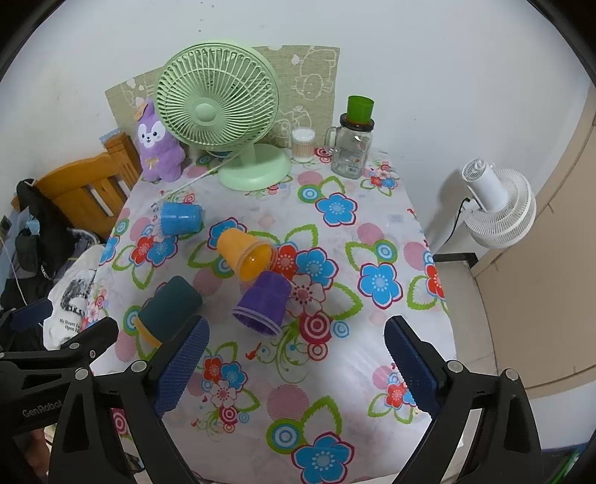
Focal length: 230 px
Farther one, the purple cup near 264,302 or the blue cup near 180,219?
the blue cup
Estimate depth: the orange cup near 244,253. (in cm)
~31.2 cm
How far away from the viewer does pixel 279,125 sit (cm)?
~52.2 cm
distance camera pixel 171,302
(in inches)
~11.6 in
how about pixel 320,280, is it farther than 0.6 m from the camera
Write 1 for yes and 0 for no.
0
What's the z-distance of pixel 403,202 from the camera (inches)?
~18.5 in
